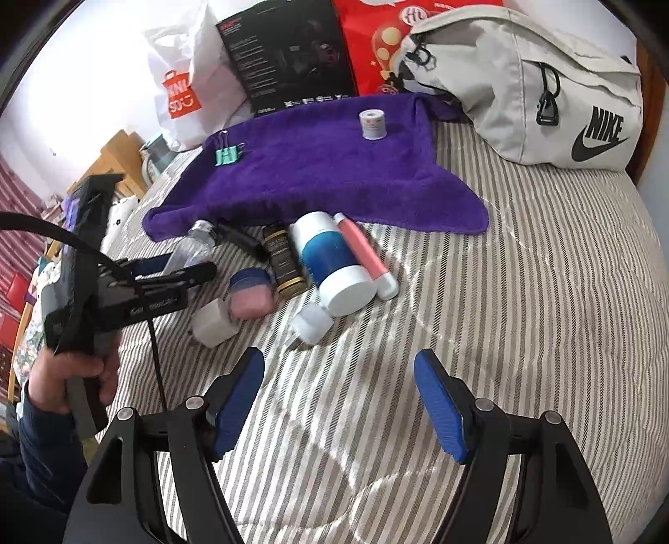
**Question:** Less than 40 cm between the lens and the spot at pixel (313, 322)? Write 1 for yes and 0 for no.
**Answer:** 1

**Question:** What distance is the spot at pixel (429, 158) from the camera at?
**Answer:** 19.2 cm

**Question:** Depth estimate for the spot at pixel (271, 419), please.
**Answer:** 15.2 cm

